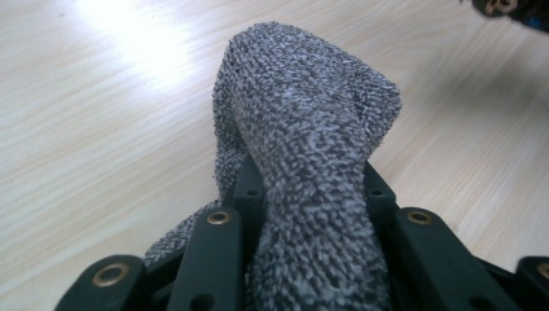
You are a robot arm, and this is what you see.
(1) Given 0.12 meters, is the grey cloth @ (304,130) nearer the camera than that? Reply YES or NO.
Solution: YES
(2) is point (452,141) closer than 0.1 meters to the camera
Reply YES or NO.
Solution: NO
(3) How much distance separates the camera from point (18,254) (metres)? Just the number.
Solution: 0.126
